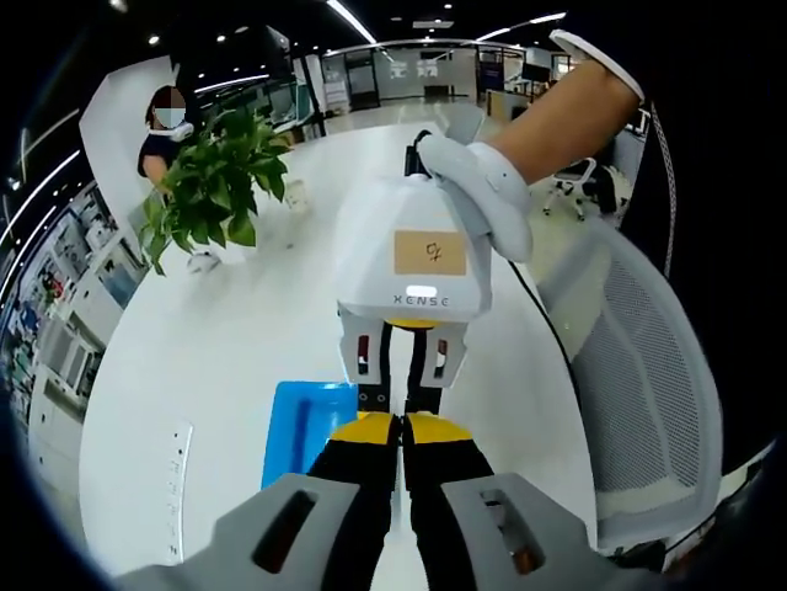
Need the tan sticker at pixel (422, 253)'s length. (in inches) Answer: 1.0
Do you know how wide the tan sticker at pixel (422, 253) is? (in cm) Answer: 1.5
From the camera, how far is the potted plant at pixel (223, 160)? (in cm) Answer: 33.7
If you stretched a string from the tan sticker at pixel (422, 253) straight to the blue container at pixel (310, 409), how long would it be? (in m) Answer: 0.292
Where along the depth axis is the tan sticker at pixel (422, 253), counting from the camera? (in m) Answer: 0.089
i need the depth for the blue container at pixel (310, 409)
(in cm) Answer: 30.1
